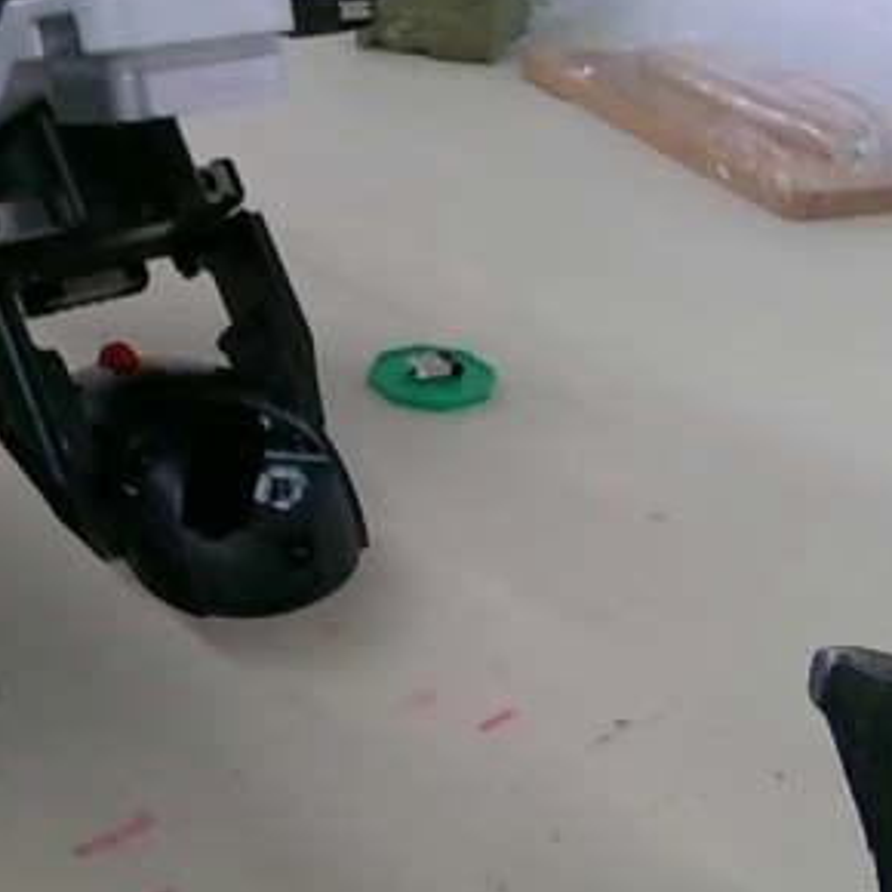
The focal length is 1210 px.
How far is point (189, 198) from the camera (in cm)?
29.7
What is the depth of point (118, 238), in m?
0.29
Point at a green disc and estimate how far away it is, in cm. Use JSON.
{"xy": [429, 376], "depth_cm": 44.1}
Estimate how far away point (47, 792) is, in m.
0.28
